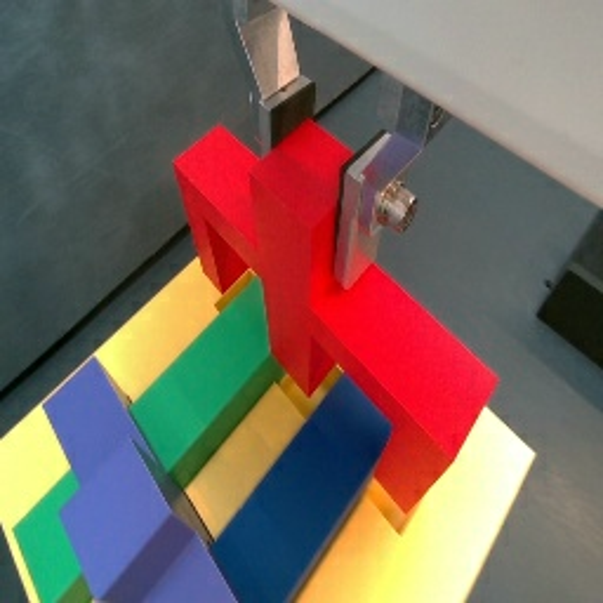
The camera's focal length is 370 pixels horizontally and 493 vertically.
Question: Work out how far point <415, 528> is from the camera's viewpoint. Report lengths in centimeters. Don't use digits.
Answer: Nineteen centimetres

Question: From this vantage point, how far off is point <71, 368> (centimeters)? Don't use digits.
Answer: Thirty centimetres

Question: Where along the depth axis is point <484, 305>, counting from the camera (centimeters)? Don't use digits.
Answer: Thirty-one centimetres

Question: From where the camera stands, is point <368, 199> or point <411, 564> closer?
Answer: Point <368, 199>

